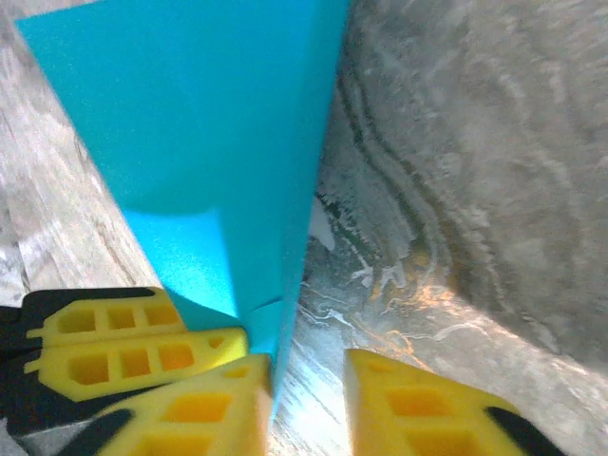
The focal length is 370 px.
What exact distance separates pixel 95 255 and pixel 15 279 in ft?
1.29

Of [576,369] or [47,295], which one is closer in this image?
[576,369]

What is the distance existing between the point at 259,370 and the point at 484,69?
0.09m

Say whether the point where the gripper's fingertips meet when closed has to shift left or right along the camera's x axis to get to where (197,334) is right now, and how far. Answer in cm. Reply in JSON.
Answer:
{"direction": "left", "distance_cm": 3.7}

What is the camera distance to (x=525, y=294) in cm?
9.2

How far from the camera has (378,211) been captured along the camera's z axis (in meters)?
0.11

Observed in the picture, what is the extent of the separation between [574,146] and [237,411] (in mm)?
85

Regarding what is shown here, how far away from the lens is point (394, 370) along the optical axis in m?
0.08

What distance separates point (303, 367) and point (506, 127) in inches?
4.81

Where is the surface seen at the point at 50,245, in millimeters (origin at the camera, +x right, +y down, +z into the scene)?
(-280, 19, 405)

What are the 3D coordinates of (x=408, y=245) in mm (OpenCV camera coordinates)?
(31, 5, 110)

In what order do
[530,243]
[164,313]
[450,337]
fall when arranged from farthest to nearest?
[164,313]
[450,337]
[530,243]

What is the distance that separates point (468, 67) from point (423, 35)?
14 mm

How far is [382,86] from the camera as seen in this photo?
10.2 cm

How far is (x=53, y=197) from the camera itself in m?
0.34

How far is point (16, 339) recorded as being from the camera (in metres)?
0.10

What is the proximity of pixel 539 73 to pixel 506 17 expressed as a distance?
0.01 m

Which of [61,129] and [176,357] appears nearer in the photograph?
[176,357]

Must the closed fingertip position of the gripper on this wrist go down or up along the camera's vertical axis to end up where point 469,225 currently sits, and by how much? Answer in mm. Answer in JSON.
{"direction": "up", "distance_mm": 36}

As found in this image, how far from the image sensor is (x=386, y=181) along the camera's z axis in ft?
0.36

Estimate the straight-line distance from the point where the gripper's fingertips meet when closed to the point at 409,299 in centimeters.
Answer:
4.0

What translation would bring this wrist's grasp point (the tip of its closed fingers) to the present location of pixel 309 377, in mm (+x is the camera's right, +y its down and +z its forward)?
(1, 29, 67)

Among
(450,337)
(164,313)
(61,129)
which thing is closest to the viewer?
(450,337)

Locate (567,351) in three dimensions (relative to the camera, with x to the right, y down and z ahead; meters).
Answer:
(0.064, 0.030, 0.089)

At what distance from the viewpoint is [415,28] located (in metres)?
0.09

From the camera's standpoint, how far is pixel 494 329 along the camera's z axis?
100 millimetres
